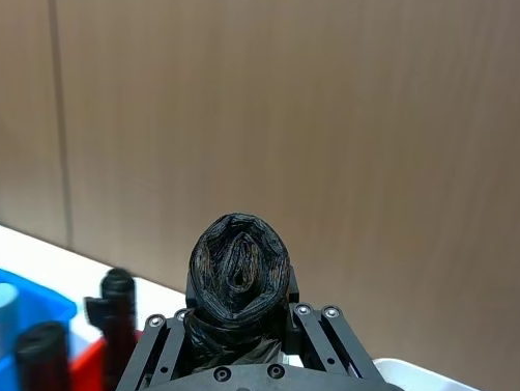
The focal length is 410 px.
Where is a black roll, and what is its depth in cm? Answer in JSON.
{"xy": [238, 261], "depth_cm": 13.6}
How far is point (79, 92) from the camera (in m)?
0.606
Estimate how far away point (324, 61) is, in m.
0.439
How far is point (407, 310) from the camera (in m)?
0.489
